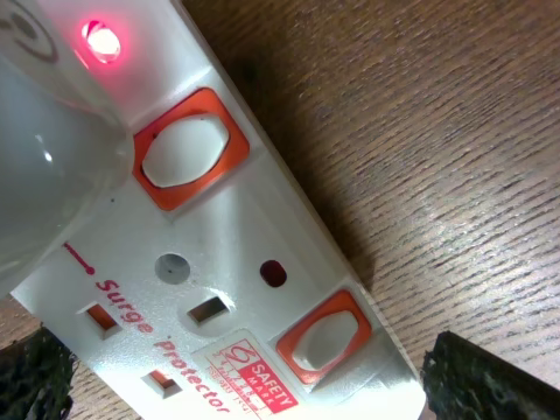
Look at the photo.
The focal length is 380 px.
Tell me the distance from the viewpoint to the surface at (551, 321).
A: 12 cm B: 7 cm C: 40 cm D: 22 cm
A: 12 cm
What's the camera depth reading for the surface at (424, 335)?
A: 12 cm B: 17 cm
A: 12 cm
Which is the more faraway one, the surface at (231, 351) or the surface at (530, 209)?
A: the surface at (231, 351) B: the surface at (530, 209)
B: the surface at (530, 209)
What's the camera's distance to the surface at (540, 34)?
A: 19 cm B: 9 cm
B: 9 cm
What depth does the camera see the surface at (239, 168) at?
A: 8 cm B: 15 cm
A: 8 cm
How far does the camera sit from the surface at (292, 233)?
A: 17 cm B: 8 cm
B: 8 cm
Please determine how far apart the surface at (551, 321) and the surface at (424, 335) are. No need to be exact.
4 cm
